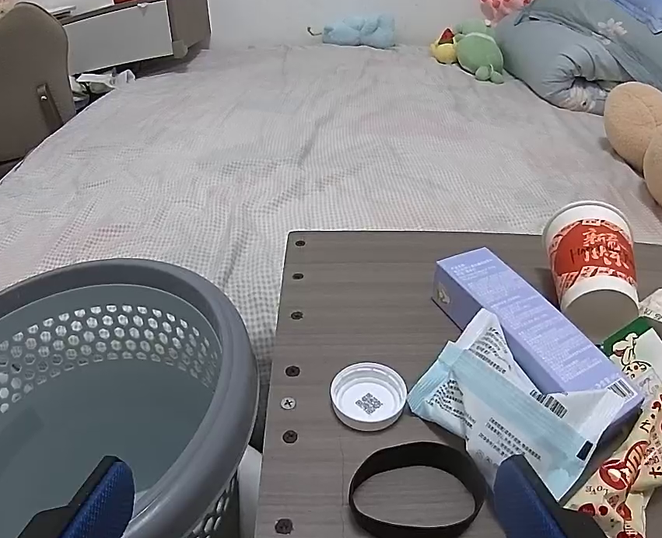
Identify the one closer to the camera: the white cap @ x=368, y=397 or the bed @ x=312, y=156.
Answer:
the white cap
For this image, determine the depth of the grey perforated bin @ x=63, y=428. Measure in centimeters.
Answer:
~36.0 cm
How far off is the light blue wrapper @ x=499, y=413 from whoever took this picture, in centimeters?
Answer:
~20.0 cm
